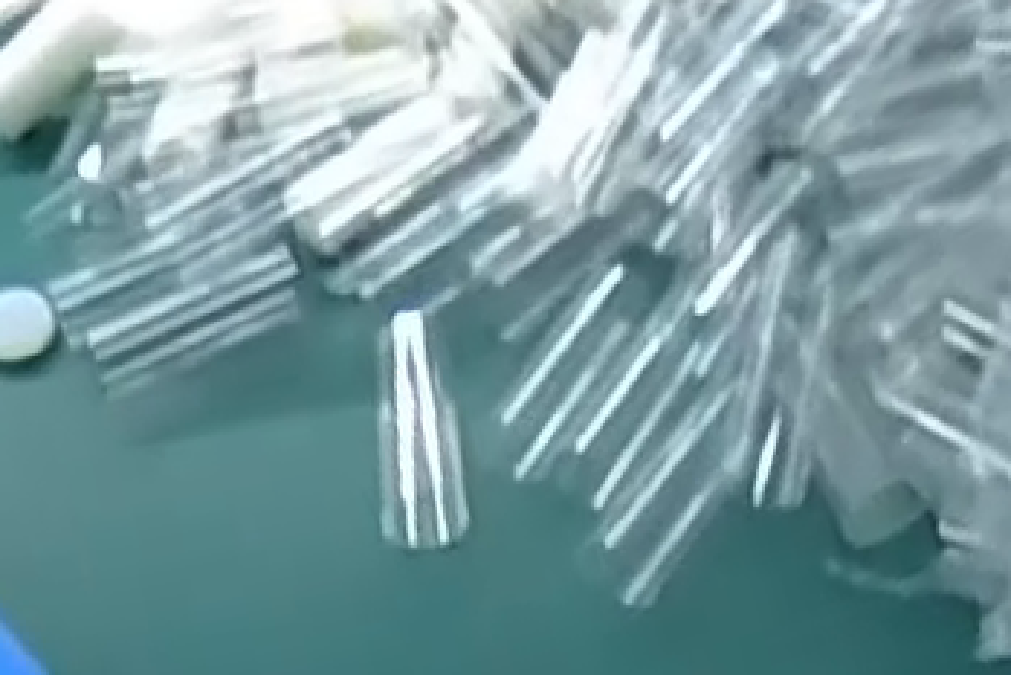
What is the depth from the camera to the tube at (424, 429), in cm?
49.5
